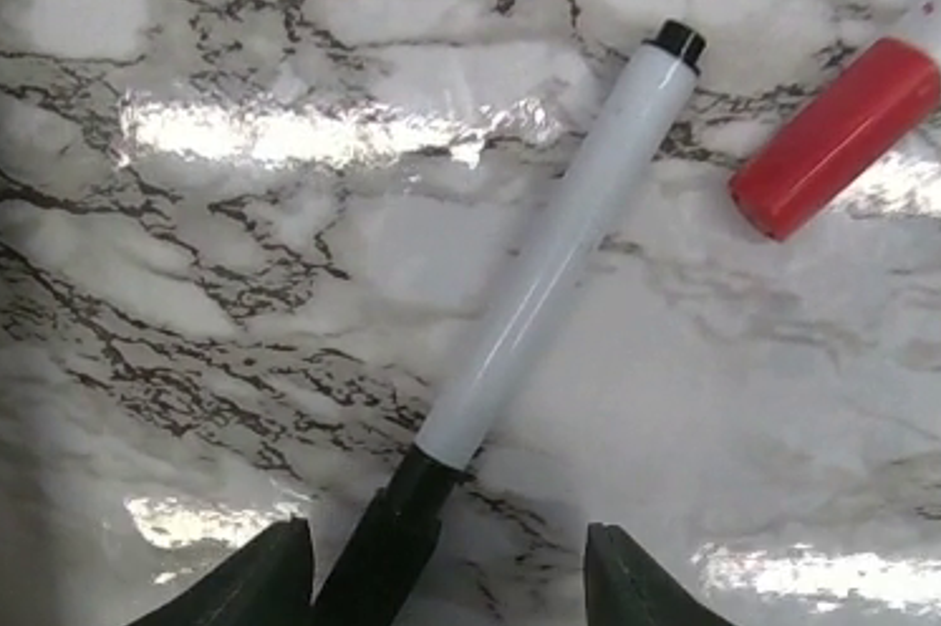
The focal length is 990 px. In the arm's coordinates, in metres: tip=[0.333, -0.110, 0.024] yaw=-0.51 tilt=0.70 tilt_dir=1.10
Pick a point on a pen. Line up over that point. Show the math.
Pen: at (392, 543)
Where the gripper would land: (454, 527)
Offset right in the picture ≈ -0.008 m
Offset up in the picture ≈ 0.000 m
Picture right, in the arm's axes = (cos(yaw), sin(yaw)) = (cos(-0.51), sin(-0.51)) = (0.873, -0.488)
Picture up, in the arm's axes = (-sin(yaw), cos(yaw)) = (0.488, 0.873)
Move = offset right × picture right + offset up × picture up = -0.008 × (0.873, -0.488) + 0.000 × (0.488, 0.873) = (-0.007, 0.004) m
Goal = tip + move = (0.333, -0.110) + (-0.007, 0.004) = (0.326, -0.106) m
Length of the move = √((-0.007)² + 0.004²) = 0.008 m
Already lined up (within 0.02 m)? 0.008 < 0.02, so yes
